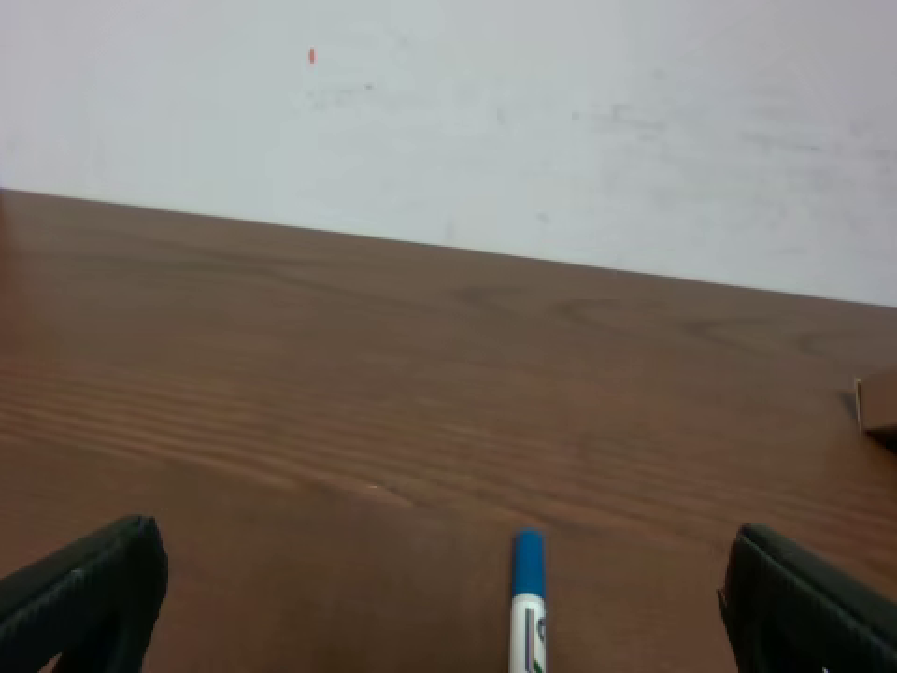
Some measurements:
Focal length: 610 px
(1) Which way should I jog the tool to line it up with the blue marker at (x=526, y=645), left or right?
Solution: right
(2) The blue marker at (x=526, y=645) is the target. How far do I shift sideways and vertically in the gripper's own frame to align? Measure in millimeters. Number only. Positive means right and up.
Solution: (35, -147)
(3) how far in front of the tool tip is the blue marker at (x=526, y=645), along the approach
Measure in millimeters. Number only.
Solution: 94
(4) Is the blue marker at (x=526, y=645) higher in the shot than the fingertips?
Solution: no
